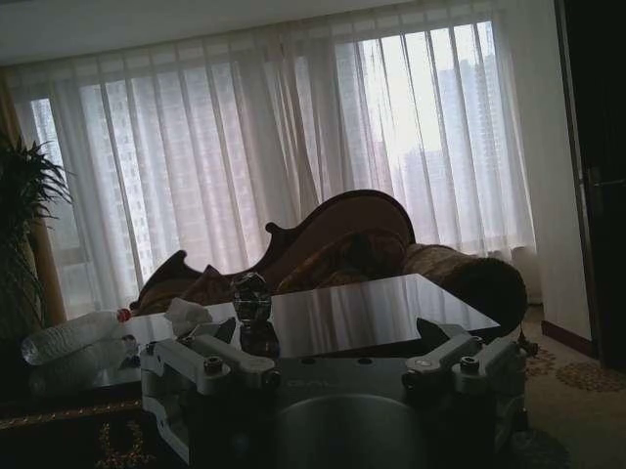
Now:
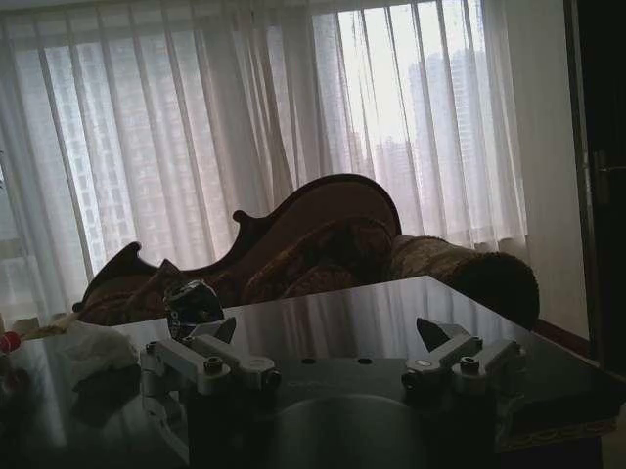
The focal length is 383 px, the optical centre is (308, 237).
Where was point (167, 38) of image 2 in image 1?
[208, 71]
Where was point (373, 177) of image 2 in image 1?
[390, 191]
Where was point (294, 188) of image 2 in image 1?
[319, 202]
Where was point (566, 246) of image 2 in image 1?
[568, 254]
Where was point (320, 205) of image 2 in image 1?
[341, 218]
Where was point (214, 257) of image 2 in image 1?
[248, 263]
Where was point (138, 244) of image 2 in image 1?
[184, 252]
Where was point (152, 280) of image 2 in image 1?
[198, 283]
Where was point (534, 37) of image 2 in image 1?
[534, 65]
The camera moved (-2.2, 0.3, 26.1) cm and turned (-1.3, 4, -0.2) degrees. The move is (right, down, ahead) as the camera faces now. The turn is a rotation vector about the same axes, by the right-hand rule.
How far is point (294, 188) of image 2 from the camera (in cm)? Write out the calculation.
Same point in image 1: (319, 202)
Lens distortion: small
Without the rotation = (319, 202) rotated by (1.3, -4, 0.2) degrees = (292, 193)
Disparity in y = 193 - 188 = 5 px, too small to triangulate
Depth by eye ≈ 250.2 cm
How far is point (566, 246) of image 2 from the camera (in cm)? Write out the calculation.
Same point in image 1: (568, 254)
Lens distortion: small
Without the rotation = (568, 254) rotated by (1.3, -4, 0.2) degrees = (530, 246)
Disparity in x = 530 - 566 = -36 px
Pixels from centre = 530 - 308 = 222 px
Depth = (focal length · move right - pixels from centre · move ahead) / disparity = (383 · (-2.2) - 222 · 26.1) / (-36) = (-842.6 - 5794.2) / (-36) = -6636.8 / (-36) = 184.4 cm
